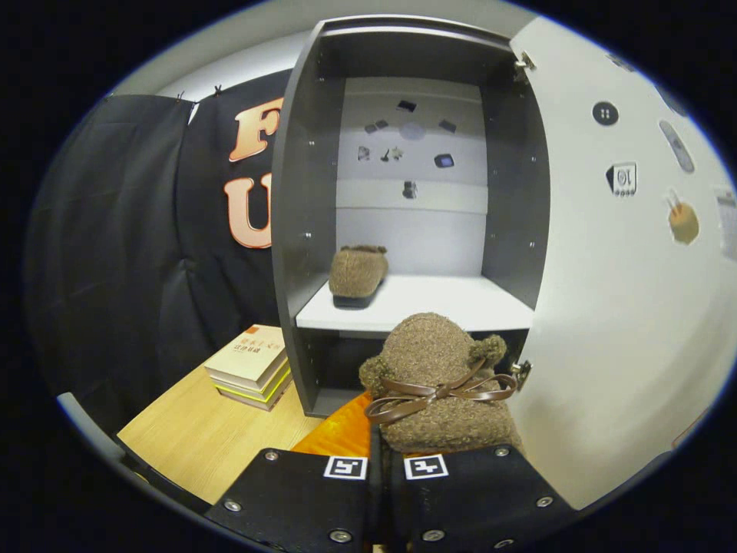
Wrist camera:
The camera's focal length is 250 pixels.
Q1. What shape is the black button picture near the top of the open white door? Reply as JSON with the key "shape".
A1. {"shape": "round"}

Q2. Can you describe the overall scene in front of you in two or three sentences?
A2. An open cabinet with dark sides and a white shelf stands in front of me, with a brown fuzzy item on the shelf and another one, tied with a brown bow, close to my gripper. To the left, a stack of books sits on a light wooden surface, in front of black cloth with large letters on it. The cabinet's white door is swung open to the right and has several stickers on it.

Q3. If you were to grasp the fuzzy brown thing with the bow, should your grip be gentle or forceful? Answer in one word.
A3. Gentle

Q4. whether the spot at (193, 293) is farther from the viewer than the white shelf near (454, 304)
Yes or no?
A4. yes

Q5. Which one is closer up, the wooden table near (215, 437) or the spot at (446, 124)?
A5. wooden table near (215, 437)

